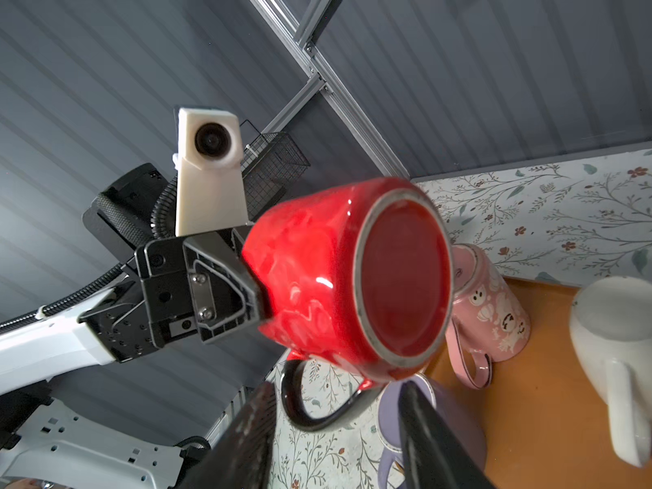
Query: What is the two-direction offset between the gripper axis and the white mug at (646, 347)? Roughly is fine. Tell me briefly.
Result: You'd move 20 centimetres to the right and 5 centimetres down.
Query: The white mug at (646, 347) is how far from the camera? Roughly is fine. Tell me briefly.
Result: Depth: 18 centimetres.
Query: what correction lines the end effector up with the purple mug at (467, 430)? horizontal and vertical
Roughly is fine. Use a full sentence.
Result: The move is 13 centimetres to the right and 19 centimetres down.
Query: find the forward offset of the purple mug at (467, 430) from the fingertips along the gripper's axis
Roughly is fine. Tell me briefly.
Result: Around 10 centimetres to go.
